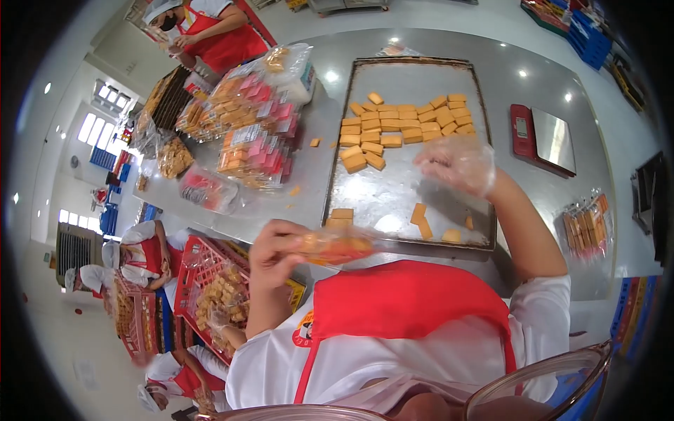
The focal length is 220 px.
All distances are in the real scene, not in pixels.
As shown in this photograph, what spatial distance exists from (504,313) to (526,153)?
35.2 cm

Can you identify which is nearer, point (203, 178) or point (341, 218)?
point (341, 218)

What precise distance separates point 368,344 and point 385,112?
407 mm

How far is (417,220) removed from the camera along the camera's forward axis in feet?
1.180

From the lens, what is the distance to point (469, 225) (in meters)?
0.326

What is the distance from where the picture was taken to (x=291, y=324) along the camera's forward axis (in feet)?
0.862

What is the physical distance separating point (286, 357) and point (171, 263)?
1.552 meters

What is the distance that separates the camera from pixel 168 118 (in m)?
0.689

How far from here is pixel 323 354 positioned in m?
0.193

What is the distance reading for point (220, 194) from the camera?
534 mm

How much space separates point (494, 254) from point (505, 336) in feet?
0.741

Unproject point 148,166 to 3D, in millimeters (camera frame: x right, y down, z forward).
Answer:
(-1187, -281, 902)

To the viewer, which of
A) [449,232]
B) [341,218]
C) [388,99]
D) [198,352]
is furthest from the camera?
[198,352]

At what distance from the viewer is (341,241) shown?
253 millimetres

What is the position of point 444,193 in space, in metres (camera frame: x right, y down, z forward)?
(0.185, -0.034, 0.356)

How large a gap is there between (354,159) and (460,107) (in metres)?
0.258

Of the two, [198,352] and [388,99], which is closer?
[388,99]

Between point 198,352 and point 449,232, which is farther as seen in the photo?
point 198,352

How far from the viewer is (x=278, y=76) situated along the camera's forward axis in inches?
16.70

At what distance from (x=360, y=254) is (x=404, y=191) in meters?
0.174

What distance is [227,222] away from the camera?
23.17 inches

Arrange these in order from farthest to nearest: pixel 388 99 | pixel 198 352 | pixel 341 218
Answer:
pixel 198 352 > pixel 388 99 > pixel 341 218

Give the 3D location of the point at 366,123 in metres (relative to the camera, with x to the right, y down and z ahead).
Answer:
(0.050, -0.180, 0.409)
